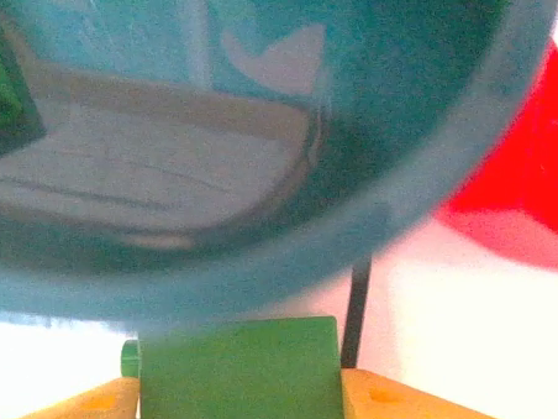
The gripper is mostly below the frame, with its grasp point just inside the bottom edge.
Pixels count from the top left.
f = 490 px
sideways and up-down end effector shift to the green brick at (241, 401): Right: 0mm / up: 6mm.
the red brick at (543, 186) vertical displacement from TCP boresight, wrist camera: Up: 40mm.
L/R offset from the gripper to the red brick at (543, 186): Right: 54mm.
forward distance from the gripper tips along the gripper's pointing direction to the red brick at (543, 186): 12mm.
